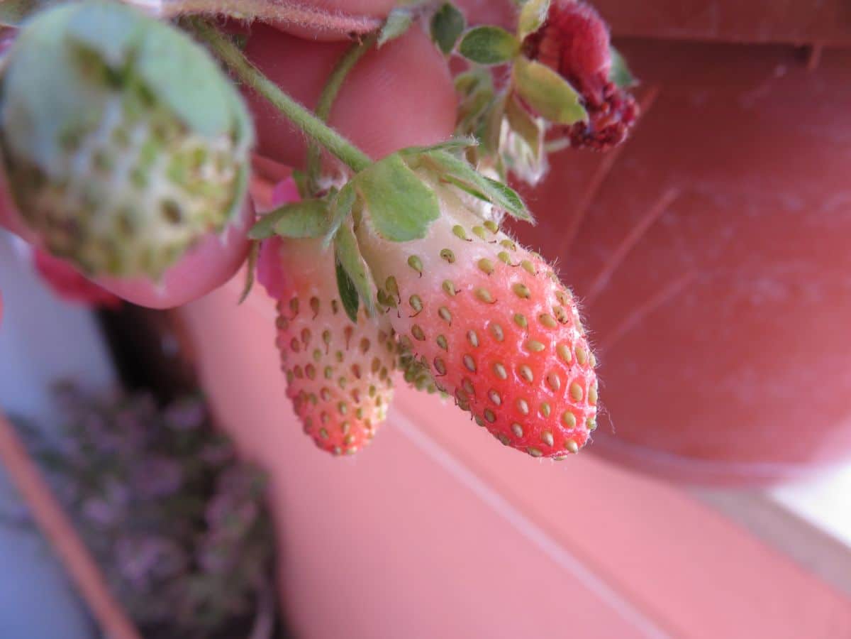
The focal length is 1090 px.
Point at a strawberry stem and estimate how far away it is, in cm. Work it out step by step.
Location: (279, 96)
Edges: (187, 20), (364, 167)
Size in the image = √((364 - 187)² + (167 - 20)²) = 230 px
Actual size ≈ 1.8 cm
Depth = focal length · actual size / size in the image = 1090 · 1.8 / 230 = 8.5 cm
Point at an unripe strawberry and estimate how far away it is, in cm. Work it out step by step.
Location: (490, 326)
Edges: (367, 211), (584, 441)
Size in the image = √((584 - 367)² + (441 - 211)²) = 316 px
Actual size ≈ 2.5 cm
Depth = focal length · actual size / size in the image = 1090 · 2.5 / 316 = 8.6 cm
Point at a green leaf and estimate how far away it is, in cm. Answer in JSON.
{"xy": [481, 184], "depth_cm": 8.6}
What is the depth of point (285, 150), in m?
0.107
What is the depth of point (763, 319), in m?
0.118
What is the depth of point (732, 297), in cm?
11.7
